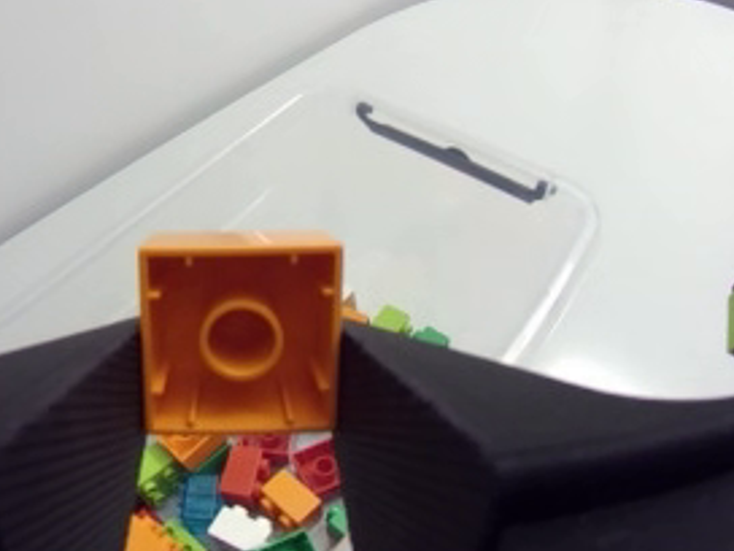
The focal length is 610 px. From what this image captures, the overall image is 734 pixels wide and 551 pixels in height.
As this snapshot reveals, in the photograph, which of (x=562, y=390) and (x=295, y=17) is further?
(x=295, y=17)

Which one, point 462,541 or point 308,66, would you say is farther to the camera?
point 308,66

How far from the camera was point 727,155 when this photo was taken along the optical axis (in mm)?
564

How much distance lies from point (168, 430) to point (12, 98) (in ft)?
1.565

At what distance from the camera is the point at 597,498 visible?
4.7cm

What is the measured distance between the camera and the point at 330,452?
0.369m

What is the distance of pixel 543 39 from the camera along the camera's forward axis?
70.1 cm

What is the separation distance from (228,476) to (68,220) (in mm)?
320

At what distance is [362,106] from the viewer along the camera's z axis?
0.342 meters

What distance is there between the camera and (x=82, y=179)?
0.553 m

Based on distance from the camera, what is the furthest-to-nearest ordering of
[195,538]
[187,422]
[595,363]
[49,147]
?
[49,147]
[595,363]
[195,538]
[187,422]

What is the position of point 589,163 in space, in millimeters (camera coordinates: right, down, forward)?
(218, -99, 558)

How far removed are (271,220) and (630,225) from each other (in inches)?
12.92

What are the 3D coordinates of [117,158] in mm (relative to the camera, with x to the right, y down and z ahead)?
(-251, -116, 572)

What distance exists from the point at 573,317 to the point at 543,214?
0.175m

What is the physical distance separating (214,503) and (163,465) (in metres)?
0.039

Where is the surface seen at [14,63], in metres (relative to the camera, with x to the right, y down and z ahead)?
(-0.292, -0.173, 0.428)

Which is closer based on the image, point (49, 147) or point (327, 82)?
point (49, 147)

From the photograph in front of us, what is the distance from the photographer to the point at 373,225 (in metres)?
0.401

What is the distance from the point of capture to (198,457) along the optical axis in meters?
0.344

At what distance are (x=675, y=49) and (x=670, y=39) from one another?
0.028 meters

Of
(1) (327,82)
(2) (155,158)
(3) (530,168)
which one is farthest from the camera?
(1) (327,82)

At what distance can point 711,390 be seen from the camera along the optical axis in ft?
1.338
